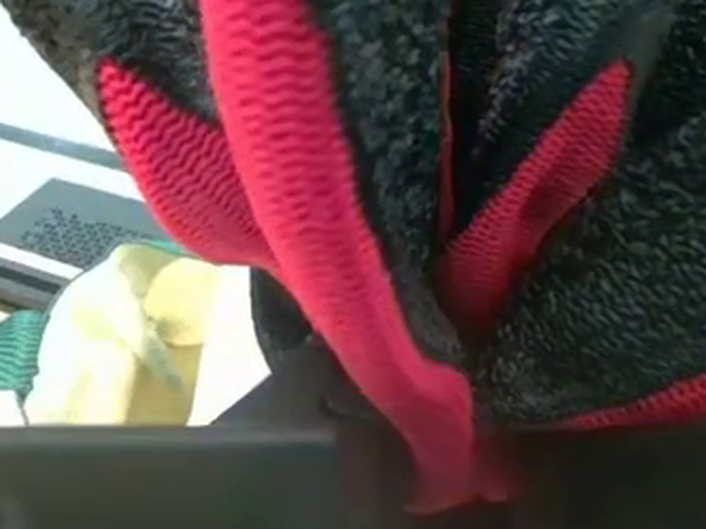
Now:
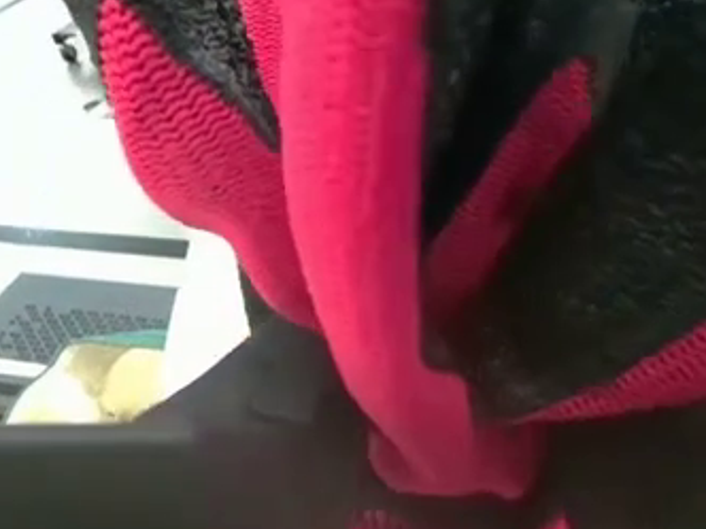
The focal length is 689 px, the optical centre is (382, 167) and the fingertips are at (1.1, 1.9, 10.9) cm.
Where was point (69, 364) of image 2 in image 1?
[119, 262]
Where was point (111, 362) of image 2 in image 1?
[157, 269]
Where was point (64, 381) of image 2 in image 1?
[113, 279]
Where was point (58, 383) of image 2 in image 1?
[104, 281]
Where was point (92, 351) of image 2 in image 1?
[142, 253]
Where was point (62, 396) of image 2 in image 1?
[106, 295]
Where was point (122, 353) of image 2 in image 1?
[169, 262]
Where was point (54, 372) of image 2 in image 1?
[99, 271]
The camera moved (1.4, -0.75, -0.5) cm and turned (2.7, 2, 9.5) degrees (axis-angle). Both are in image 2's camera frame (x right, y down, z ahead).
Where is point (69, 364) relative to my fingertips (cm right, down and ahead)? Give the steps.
Match in image 1: (119, 262)
Lens distortion: small
Corrected for the turn = (119, 262) rotated by (-2.7, -2, -9.5) degrees = (111, 342)
Shift in x = 111 − 69 = 42 px
Pixels from centre = 111 − 382 = -271 px
Depth = (focal length × move right − pixels from centre × move ahead) / shift = (689 × 1.4 − (-271) × (-0.5)) / 42 = (964.6 − 135.5) / 42 = 829.1 / 42 = 19.7 cm
Right of the camera = (x − centre x) × depth / focal length = (69 − 382) × 19.7 / 689 = -8.9 cm
Down from the camera = (y − centre y) × depth / focal length = (364 − 167) × 19.7 / 689 = 5.6 cm
From the fingertips = (right, down, depth) − fingertips = (-8.9, 5.6, 19.7) − (1.1, 1.9, 10.9) = (-10.0, 3.7, 8.8) cm
Between the fingers? no
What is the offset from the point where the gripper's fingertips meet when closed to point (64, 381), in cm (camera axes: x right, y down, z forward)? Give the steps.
Match in image 1: (113, 279)
Lens distortion: small
Corrected for the turn = (113, 279) rotated by (-2.7, -2, -9.5) degrees = (108, 360)
Shift in x = 108 − 64 = 44 px
Pixels from centre = 108 − 382 = -274 px
Depth = (focal length × move right − pixels from centre × move ahead) / shift = (689 × 1.4 − (-274) × (-0.5)) / 44 = (964.6 − 137) / 44 = 827.6 / 44 = 18.8 cm
Right of the camera = (x − centre x) × depth / focal length = (64 − 382) × 18.8 / 689 = -8.7 cm
Down from the camera = (y − centre y) × depth / focal length = (381 − 167) × 18.8 / 689 = 5.8 cm
From the fingertips = (right, down, depth) − fingertips = (-8.7, 5.8, 18.8) − (1.1, 1.9, 10.9) = (-9.8, 3.9, 7.9) cm
Between the fingers? no
